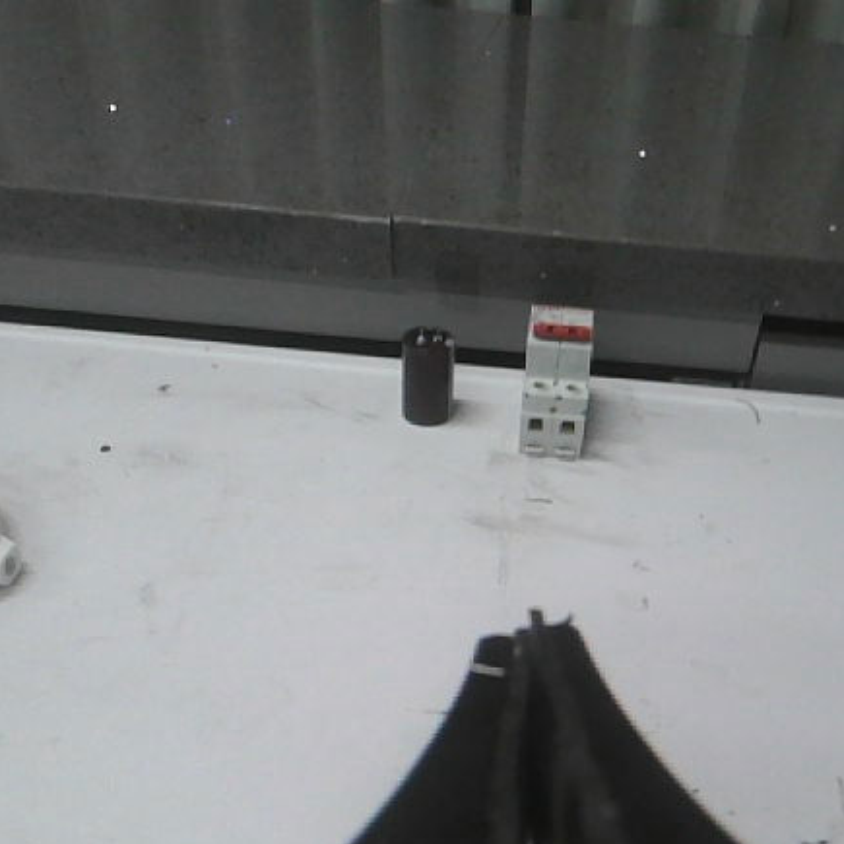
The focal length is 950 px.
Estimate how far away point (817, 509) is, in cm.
50.9
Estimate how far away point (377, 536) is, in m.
0.469
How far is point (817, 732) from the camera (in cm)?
38.7
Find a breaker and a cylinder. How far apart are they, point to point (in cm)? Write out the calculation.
Breaker: at (563, 330), depth: about 50.5 cm
Cylinder: at (425, 344), depth: about 52.4 cm
Gap across the image: about 7.5 cm
Depth gap = 52.4 - 50.5 = 1.9 cm
Straight-line distance = sqrt(gap across the image^2 + depth gap^2) = sqrt(7.5^2 + 1.9^2) = 7.7 cm
